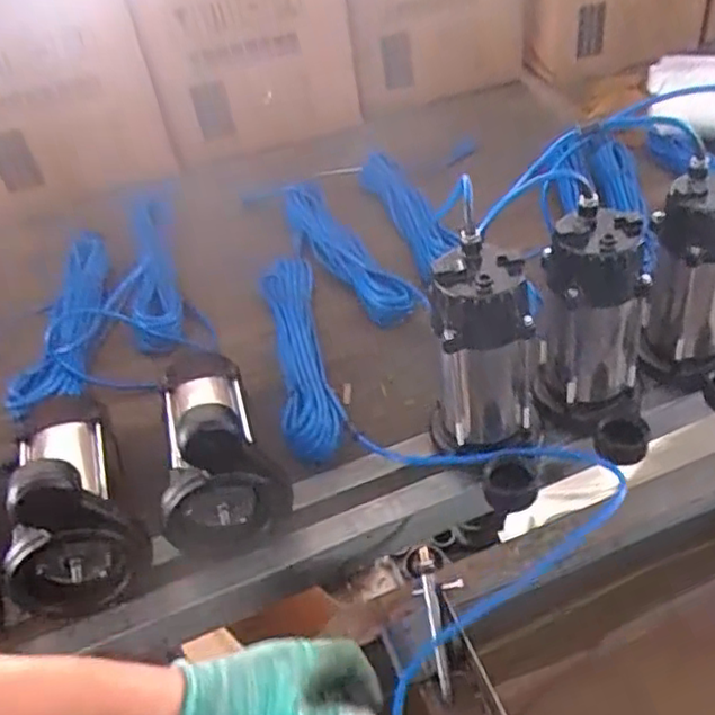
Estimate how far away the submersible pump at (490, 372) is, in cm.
71.6
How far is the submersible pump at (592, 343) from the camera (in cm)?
75.2
